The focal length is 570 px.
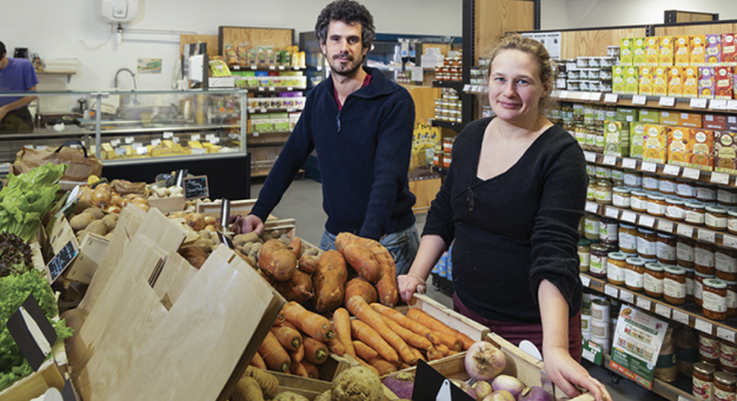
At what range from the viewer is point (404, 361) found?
1.46 m

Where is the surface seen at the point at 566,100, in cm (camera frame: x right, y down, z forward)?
(128, -65, 371)

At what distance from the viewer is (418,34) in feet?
37.0

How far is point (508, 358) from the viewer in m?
1.37

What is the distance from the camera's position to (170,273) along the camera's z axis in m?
1.23

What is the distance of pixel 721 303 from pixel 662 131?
0.94m

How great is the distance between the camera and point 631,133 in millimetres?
3282

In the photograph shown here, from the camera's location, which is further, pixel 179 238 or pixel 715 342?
pixel 715 342

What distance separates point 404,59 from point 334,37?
18.8ft

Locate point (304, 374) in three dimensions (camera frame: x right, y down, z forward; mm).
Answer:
(-155, 421, 1391)

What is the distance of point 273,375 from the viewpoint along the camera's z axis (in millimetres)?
1274

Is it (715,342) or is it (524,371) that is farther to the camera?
(715,342)

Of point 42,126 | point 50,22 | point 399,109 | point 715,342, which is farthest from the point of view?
point 50,22

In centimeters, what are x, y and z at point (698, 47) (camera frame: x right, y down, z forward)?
(168, -78, 293)

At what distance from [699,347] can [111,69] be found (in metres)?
8.28

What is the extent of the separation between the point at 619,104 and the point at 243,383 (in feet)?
9.38

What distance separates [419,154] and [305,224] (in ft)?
5.11

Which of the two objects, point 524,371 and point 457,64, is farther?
point 457,64

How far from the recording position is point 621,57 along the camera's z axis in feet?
10.8

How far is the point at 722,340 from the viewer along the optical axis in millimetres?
2954

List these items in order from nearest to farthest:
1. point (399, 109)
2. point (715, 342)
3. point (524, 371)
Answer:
1. point (524, 371)
2. point (399, 109)
3. point (715, 342)

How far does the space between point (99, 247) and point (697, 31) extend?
3.29m

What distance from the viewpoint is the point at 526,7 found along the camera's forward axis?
14.7 ft
